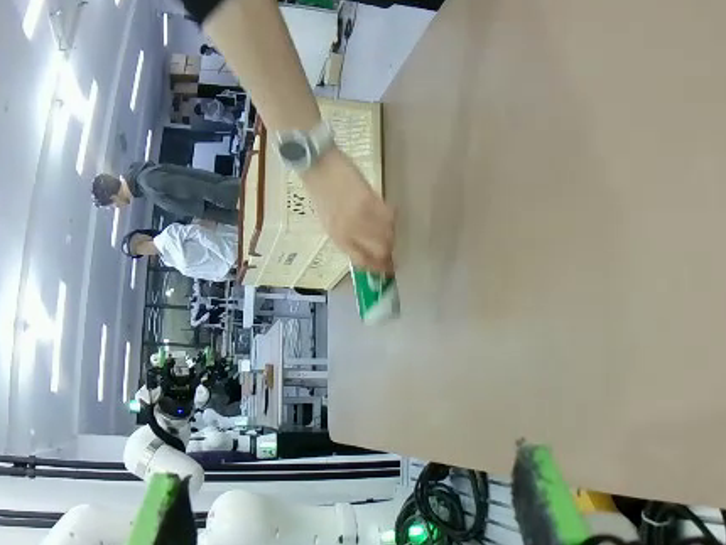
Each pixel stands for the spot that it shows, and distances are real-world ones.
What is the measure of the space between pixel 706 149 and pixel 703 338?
4.65 inches

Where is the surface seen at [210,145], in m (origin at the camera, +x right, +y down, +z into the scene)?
(-1.611, -1.350, 6.219)

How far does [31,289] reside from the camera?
4324 millimetres

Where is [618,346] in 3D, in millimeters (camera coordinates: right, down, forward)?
(186, 52, 412)

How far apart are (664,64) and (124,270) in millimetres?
6515

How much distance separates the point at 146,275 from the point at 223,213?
2.939m

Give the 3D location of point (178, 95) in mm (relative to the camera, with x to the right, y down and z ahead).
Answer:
(-1939, -1883, 6043)

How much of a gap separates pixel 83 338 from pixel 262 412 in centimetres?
301.5

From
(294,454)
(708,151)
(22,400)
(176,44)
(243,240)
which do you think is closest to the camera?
(708,151)

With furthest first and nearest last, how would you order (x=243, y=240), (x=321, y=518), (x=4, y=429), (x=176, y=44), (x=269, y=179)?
1. (x=176, y=44)
2. (x=4, y=429)
3. (x=243, y=240)
4. (x=321, y=518)
5. (x=269, y=179)

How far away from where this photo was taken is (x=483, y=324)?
622mm

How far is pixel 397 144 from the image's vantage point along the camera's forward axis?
933 mm

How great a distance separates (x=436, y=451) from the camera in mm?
716

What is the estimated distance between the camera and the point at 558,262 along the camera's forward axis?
0.497 meters

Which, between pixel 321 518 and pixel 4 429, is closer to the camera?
pixel 321 518

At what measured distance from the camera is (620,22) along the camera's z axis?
1.367 ft

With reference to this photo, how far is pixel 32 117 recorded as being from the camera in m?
4.222

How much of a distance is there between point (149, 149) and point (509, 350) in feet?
19.868

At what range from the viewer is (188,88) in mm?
6037

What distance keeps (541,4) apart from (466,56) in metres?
0.172

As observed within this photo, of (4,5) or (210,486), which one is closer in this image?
(210,486)

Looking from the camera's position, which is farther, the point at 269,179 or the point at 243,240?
the point at 243,240

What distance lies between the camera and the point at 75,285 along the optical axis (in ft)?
17.575
